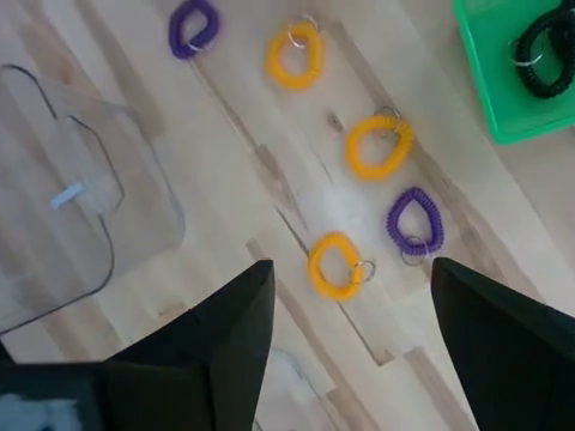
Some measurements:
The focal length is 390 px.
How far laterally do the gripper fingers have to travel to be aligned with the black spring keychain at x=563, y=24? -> Best guess: 15.4 cm right.
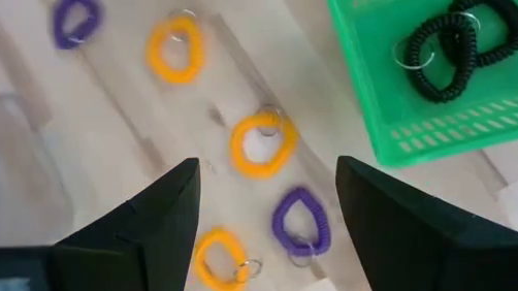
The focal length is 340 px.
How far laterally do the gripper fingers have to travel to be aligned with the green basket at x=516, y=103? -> Best guess: 16.1 cm right.
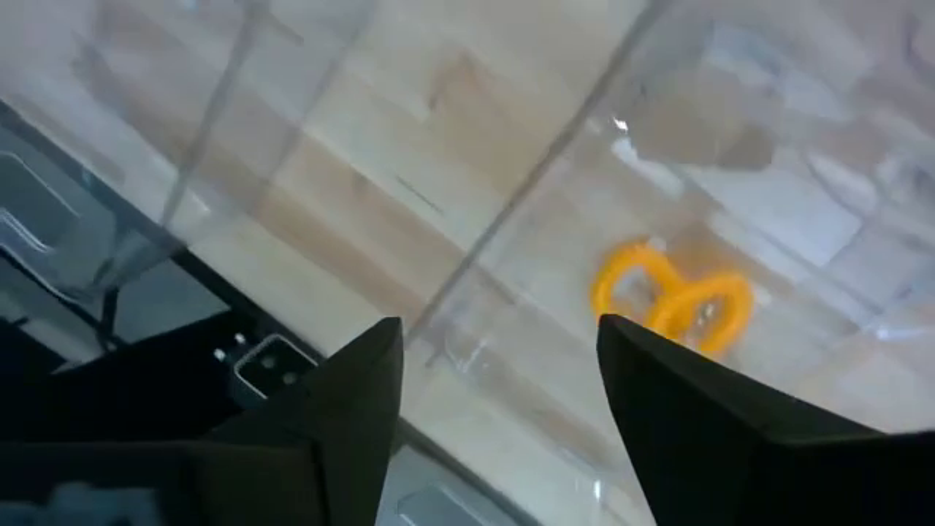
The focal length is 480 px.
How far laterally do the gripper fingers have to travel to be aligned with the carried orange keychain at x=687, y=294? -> Best guess: 9.1 cm right.
